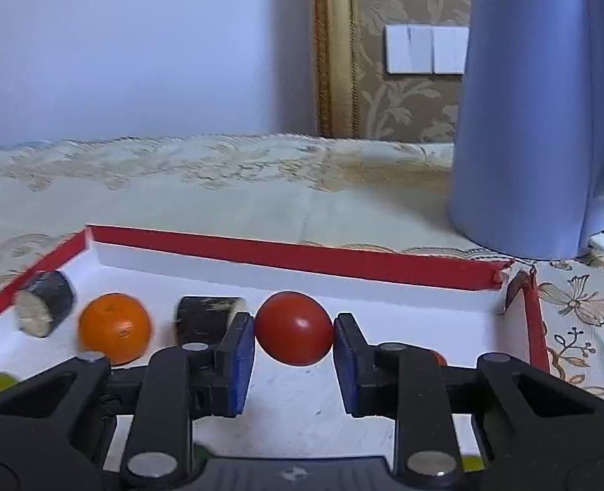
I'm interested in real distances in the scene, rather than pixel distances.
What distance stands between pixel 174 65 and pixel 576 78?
807mm

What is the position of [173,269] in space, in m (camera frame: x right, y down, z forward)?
(-0.094, 0.018, 0.340)

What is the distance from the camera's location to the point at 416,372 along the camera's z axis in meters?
0.09

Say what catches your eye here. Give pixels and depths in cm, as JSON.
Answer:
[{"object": "blue kettle", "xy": [546, 105], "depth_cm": 29.5}, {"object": "tray", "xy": [298, 254], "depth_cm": 31.0}]

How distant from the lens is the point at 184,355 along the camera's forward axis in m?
0.09

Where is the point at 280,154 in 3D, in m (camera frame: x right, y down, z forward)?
(-0.026, -0.113, 0.586)

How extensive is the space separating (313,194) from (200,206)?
112mm

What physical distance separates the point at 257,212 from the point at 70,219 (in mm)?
195

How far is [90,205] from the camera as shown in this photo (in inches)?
18.57

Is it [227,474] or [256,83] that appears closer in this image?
[227,474]

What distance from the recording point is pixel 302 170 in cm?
53.5

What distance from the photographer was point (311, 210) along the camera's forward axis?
0.44 metres

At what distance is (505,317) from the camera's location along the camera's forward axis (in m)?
0.27

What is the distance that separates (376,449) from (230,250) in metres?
0.17

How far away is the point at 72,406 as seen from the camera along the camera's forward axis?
0.07m

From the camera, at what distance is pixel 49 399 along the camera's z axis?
77 millimetres

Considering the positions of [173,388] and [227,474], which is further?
[173,388]

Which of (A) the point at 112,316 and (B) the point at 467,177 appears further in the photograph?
(B) the point at 467,177
